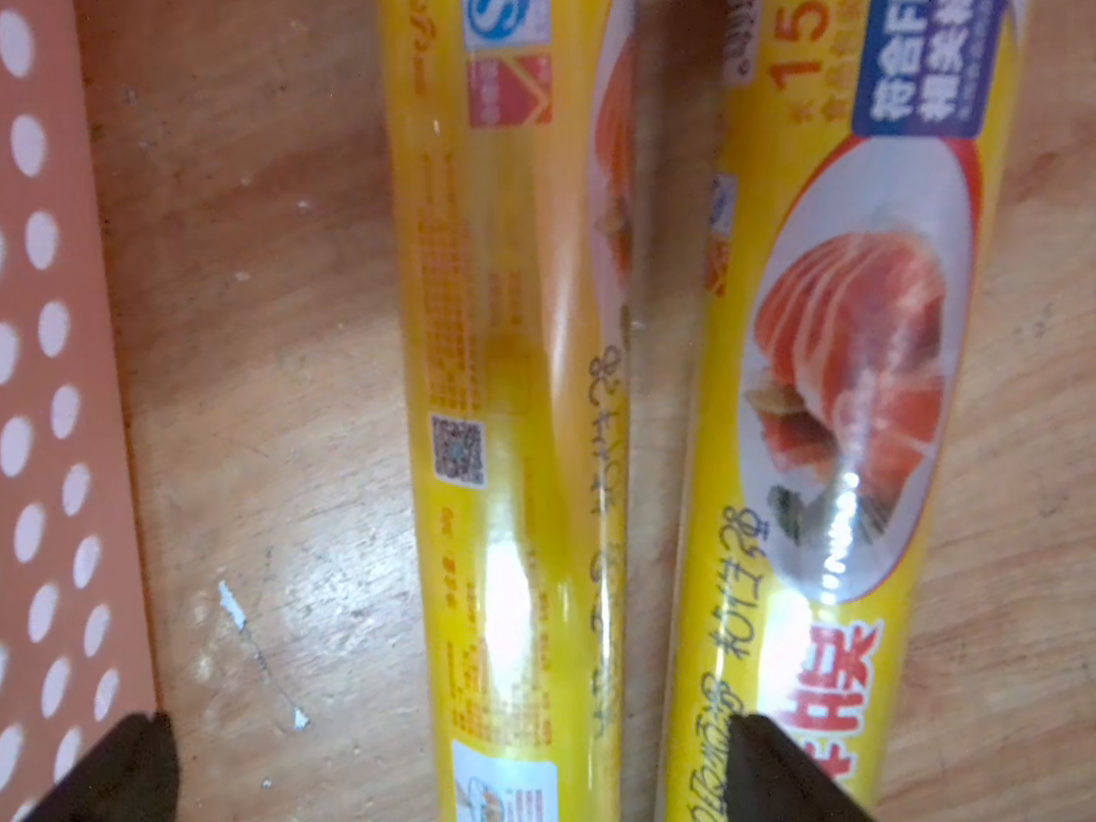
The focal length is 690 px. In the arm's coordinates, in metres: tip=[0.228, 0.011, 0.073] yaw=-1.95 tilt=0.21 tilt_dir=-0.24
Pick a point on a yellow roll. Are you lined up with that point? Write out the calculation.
Yellow roll: pixel (507, 304)
Where the gripper would land: (471, 644)
Gap right in the picture: about 0.005 m
Gap up in the picture: about 0.057 m
Picture right, in the arm's axes = (cos(yaw), sin(yaw)) = (cos(-1.95), sin(-1.95)) = (-0.370, -0.929)
Picture up, in the arm's axes = (-sin(yaw), cos(yaw)) = (0.929, -0.370)
Move = gap right * picture right + gap up * picture up = 0.005 * (-0.370, -0.929) + 0.057 * (0.929, -0.370) = (0.051, -0.026) m
Goal = tip + move = (0.228, 0.011) + (0.051, -0.026) = (0.279, -0.015) m
Distance to move = sqrt(0.051^2 + (-0.026)^2) = 0.057 m
Lined up (within 0.02 m)? 0.057 >= 0.02, so no
